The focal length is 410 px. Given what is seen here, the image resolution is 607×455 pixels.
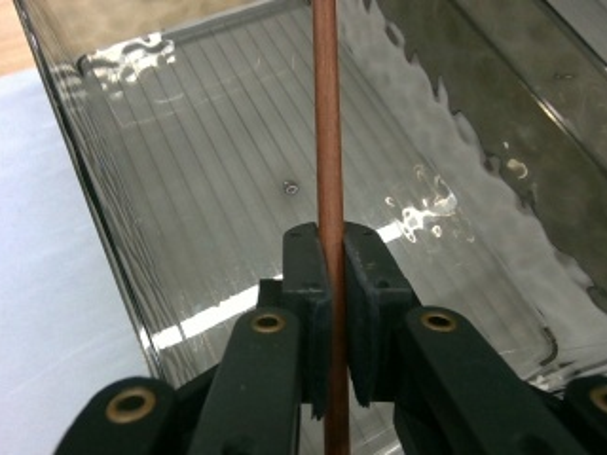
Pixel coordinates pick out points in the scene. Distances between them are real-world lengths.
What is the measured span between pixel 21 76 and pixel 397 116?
0.684ft

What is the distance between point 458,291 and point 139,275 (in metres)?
0.145

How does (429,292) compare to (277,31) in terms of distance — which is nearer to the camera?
(429,292)

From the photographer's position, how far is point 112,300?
0.589 feet

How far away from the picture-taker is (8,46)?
23.2 centimetres

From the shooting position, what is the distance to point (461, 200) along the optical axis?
20.7 cm

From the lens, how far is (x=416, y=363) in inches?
2.54

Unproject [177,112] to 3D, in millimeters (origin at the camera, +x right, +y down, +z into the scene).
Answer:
(-68, -62, 220)

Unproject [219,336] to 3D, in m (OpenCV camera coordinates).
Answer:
(-0.036, 0.047, 0.177)

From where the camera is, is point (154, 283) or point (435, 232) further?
point (435, 232)

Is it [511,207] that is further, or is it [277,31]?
[277,31]

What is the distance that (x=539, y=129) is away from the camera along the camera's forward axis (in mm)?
152

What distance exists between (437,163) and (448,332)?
16.0 cm

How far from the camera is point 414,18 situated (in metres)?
0.186

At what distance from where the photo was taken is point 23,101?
0.216m

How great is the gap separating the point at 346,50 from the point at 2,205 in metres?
0.201

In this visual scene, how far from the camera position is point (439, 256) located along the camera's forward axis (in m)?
0.200

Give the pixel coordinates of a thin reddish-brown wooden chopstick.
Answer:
(327, 143)
